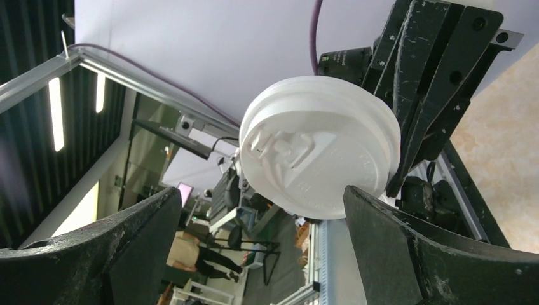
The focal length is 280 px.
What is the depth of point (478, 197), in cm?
50.6
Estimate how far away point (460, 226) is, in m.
0.51
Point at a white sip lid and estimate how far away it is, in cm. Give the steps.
Pixel: (320, 130)
Opposite edges: (247, 110), (388, 180)
Size in pixels = sqrt((388 - 247)**2 + (180 - 110)**2) = 157 px
Physical size ~ 7.6 cm
Distance = focal length * physical size / size in pixels = 280 * 7.6 / 157 = 13.6 cm
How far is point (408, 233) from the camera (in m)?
0.09
